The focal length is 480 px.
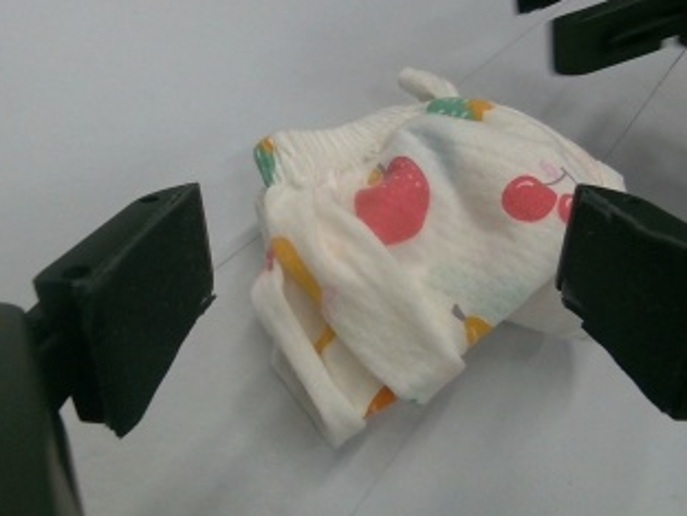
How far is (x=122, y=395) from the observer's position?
0.236ft

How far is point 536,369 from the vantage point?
193 millimetres

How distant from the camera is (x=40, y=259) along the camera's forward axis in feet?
0.541

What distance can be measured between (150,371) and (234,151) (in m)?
0.149

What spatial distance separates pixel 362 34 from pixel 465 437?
226 mm

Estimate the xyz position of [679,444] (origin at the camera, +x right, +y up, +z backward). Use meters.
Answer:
(0.137, -0.076, -0.192)

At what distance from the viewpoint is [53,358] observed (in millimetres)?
65

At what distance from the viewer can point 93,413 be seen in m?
0.071

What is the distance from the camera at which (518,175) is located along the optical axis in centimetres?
15.1

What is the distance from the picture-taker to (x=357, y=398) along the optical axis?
148 mm

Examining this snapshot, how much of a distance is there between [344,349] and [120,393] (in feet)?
0.281

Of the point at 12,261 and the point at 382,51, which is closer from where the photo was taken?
the point at 12,261

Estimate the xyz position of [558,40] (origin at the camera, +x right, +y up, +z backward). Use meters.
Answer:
(0.081, 0.082, -0.179)

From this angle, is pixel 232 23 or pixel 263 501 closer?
pixel 263 501

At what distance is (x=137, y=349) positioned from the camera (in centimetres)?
7.4

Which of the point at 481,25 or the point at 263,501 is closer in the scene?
the point at 263,501

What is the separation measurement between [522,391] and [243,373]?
0.354 ft

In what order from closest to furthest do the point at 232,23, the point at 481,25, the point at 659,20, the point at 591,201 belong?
the point at 591,201 < the point at 659,20 < the point at 232,23 < the point at 481,25

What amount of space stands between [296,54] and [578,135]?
6.76 inches

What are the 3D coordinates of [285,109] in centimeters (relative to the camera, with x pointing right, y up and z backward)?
(-2.8, 7.2, -23.2)

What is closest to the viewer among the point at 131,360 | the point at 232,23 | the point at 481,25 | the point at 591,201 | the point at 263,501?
the point at 131,360

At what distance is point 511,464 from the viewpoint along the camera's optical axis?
17.0cm

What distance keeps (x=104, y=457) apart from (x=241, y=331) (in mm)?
55
